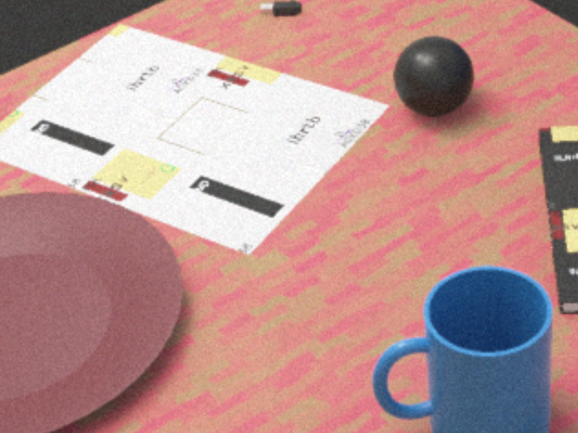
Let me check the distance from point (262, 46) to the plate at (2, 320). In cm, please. Approx. 38.7cm
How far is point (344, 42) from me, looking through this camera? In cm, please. Approx. 129.8cm
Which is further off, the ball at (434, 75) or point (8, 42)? Point (8, 42)
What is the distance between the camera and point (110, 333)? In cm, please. Approx. 103.9cm
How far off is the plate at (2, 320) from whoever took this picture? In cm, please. Approx. 106.3cm
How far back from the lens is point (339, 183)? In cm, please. Approx. 114.8cm
